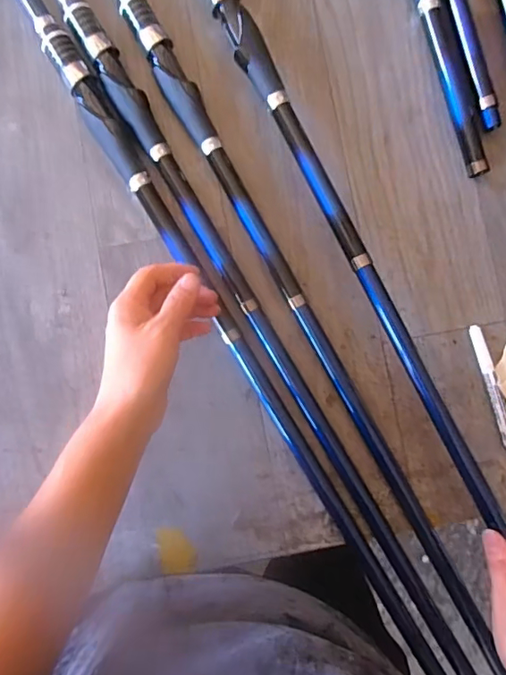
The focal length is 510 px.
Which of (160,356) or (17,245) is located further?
(17,245)

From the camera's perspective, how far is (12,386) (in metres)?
0.466

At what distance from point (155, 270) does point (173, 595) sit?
259 mm

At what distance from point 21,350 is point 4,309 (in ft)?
0.141

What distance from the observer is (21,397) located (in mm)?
466

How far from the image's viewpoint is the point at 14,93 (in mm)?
486

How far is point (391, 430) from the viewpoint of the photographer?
1.610ft

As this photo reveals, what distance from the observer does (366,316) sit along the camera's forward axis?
49.9cm

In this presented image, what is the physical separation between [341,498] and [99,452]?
242 millimetres

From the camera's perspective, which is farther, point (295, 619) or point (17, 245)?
point (17, 245)

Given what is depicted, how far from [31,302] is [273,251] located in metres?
0.234

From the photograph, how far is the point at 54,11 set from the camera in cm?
47.5

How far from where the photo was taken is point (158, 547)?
1.524ft

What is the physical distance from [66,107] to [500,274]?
0.454 m

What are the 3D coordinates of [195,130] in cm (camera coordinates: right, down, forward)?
(-5.7, -19.7, 48.0)

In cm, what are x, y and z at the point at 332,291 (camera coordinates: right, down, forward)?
(7.4, -4.5, 49.8)

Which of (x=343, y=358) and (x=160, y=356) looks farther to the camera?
(x=343, y=358)

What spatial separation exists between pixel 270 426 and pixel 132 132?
30.6 centimetres

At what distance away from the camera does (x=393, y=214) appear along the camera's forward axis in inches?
20.04

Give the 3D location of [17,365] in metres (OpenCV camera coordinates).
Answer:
(-0.224, 0.026, 0.469)

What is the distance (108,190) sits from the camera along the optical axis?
1.601 feet
